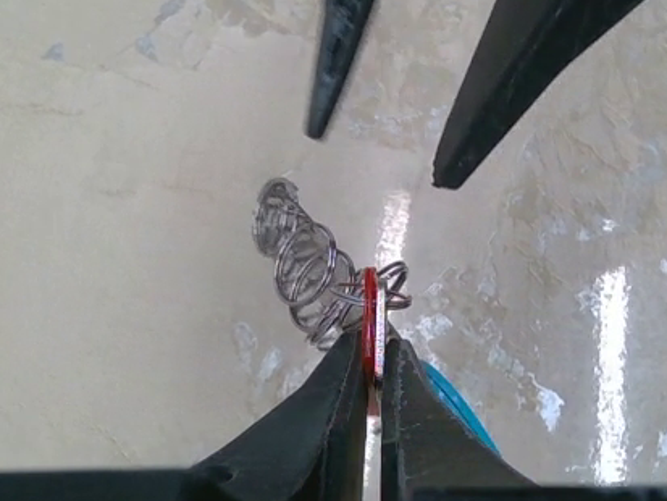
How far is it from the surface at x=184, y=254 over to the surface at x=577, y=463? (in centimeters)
27.6 centimeters
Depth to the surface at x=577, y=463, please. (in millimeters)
Roughly 344 millimeters from the viewpoint.
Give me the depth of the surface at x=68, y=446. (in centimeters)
It's about 39.4 centimeters away.
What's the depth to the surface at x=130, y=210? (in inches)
Depth: 17.5 inches.
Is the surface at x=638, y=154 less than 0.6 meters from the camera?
Yes.
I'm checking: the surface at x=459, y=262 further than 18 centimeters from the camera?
Yes.
